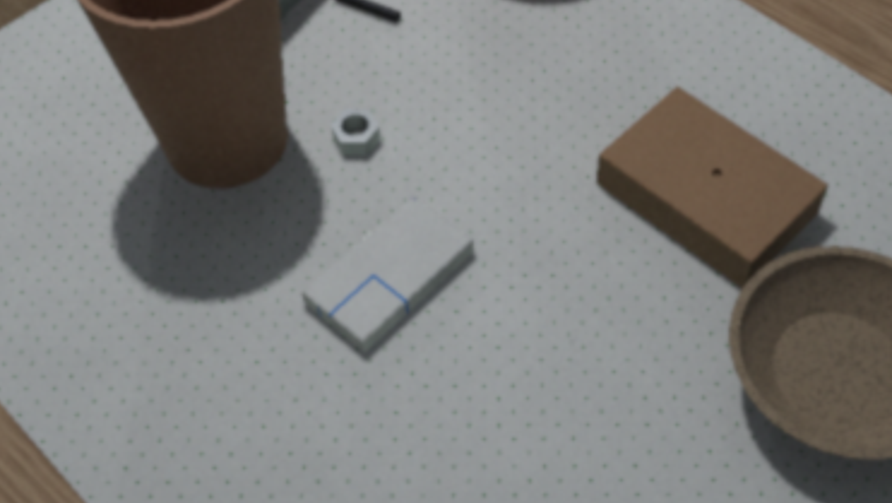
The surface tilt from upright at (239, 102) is 6°.
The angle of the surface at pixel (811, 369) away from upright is 90°.
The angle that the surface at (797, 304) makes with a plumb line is 48°.
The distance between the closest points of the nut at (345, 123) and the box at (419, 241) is 3.6 cm.
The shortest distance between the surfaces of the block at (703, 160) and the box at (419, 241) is 6.5 cm.
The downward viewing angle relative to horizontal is 56°.
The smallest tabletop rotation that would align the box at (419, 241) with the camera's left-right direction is 47°.
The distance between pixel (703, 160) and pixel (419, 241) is 12.6 cm.
